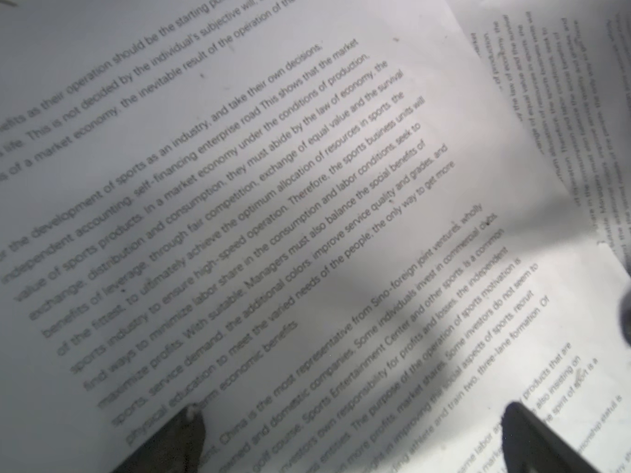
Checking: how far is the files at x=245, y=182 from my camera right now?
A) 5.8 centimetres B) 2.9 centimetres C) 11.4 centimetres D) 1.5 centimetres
C
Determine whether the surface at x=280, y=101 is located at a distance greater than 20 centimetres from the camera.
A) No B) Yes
A
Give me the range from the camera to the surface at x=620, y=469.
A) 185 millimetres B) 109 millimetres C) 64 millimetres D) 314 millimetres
B
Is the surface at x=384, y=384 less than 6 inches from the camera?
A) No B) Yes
B
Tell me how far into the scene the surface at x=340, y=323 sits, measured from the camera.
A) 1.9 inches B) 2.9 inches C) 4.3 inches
C
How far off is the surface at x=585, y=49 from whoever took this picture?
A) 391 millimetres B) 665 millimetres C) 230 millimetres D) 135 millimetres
D
